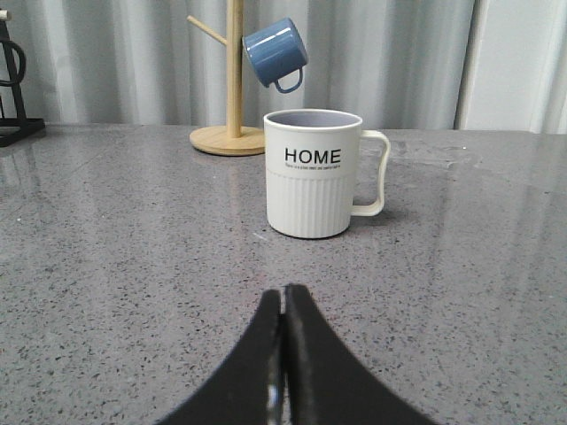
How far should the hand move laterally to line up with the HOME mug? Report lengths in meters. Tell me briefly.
Roughly 0.022m to the right.
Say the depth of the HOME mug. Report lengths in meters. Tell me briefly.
About 0.333m.
